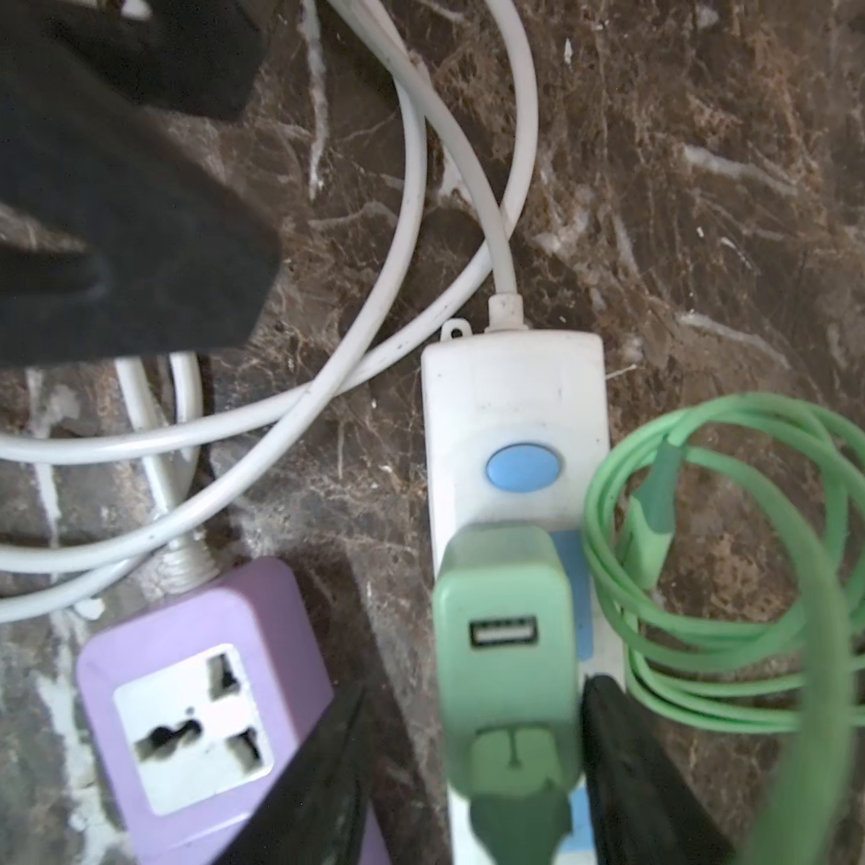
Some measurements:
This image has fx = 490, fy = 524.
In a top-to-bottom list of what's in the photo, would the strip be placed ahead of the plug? yes
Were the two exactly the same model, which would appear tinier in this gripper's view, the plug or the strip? the strip
